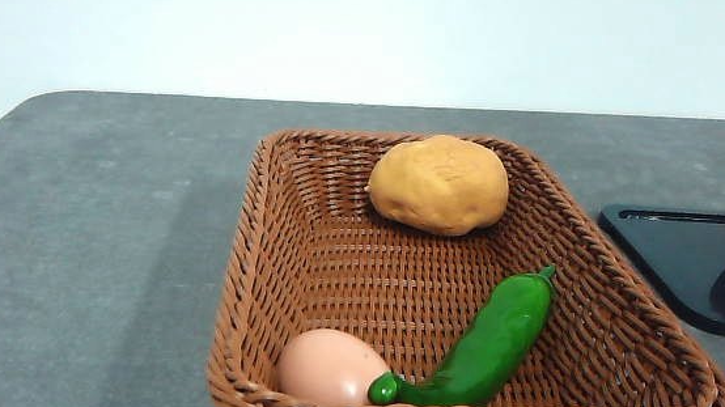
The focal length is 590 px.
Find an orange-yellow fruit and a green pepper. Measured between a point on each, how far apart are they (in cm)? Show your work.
Orange-yellow fruit: at (437, 183), depth ≈ 37.5 cm
Green pepper: at (486, 343), depth ≈ 27.9 cm
Difference across the image ≈ 9.2 cm
Depth difference = 37.5 − 27.9 = 9.6 cm
Straight-line distance = √(difference across the image² + depth difference²) = √(9.2² + 9.6²) = 13.3 cm
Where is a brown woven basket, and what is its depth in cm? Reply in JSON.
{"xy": [295, 234], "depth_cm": 38.4}
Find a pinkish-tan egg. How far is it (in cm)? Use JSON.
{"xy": [333, 369], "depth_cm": 24.0}
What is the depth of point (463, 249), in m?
0.408
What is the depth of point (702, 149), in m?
0.647
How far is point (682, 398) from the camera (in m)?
0.228
